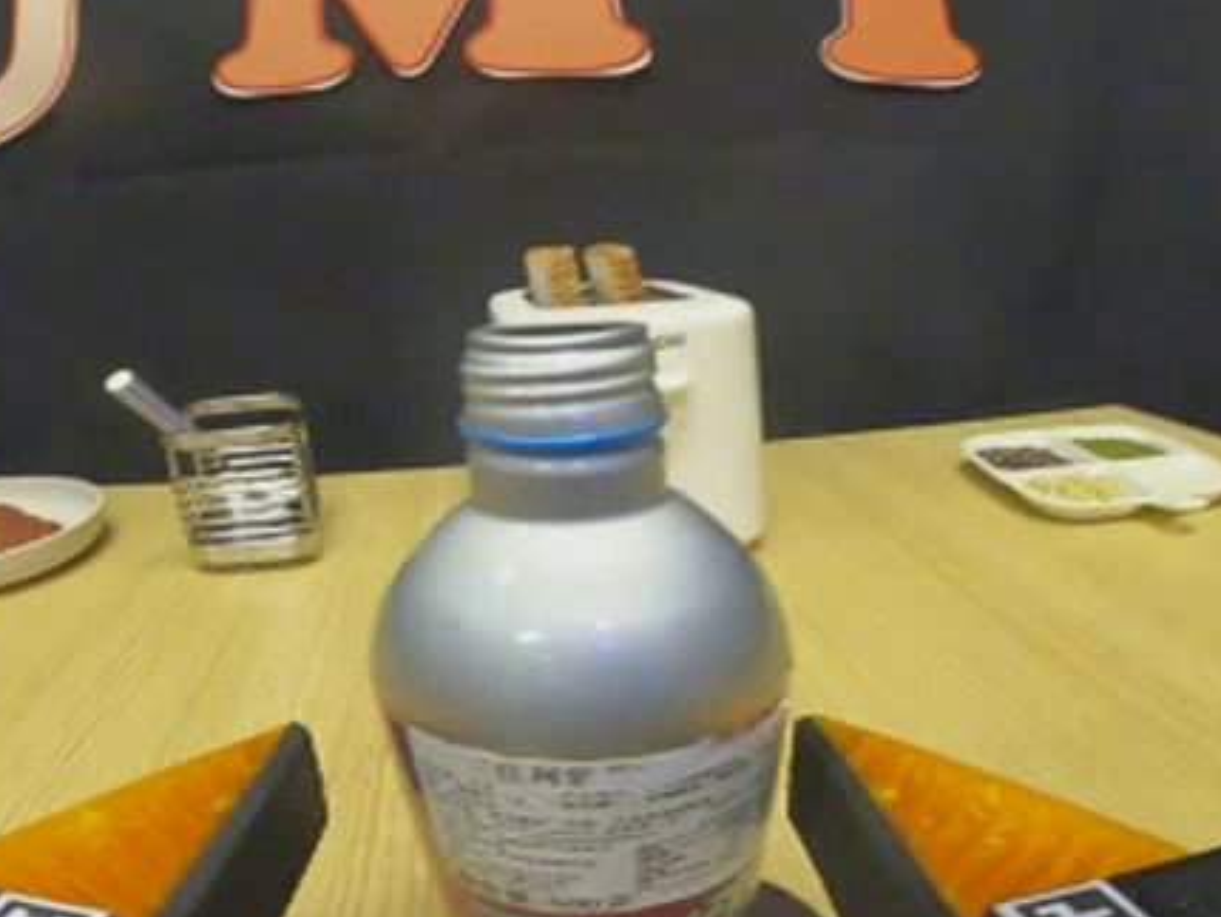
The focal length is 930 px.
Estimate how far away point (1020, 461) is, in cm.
56.6
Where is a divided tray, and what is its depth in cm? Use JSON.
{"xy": [1103, 469], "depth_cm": 52.6}
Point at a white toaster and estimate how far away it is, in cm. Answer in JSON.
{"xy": [711, 396], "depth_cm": 47.5}
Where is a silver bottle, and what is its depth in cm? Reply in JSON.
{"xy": [583, 694], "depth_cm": 11.8}
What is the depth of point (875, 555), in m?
0.473
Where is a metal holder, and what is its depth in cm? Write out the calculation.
Location: (245, 475)
Edge pixels: (177, 494), (314, 469)
Span in the image = √((314 − 177)² + (494 − 469)²) = 139 px
Physical span ≈ 8.1 cm
Distance from the camera = focal length × physical span ÷ span in the image = 930 × 8.1 ÷ 139 = 54.2 cm
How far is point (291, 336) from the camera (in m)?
0.797
